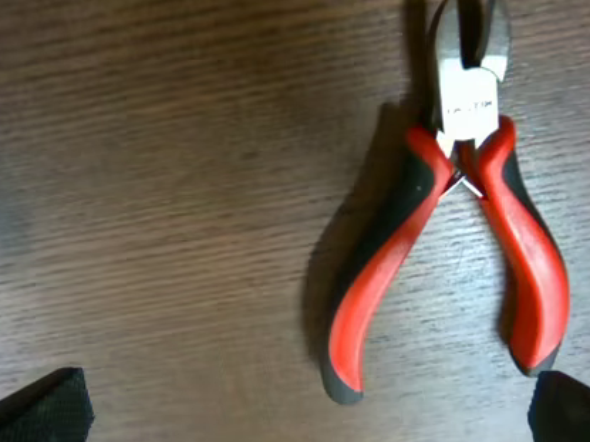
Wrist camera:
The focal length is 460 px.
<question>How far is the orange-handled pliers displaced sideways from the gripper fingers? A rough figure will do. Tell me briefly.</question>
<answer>4 centimetres right, approximately.</answer>
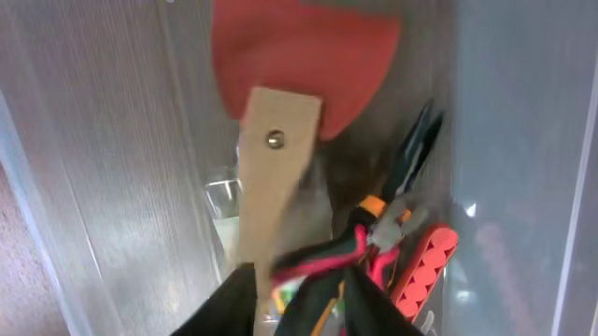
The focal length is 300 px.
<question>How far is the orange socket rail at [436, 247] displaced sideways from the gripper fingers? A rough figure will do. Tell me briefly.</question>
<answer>9 centimetres right, approximately.</answer>
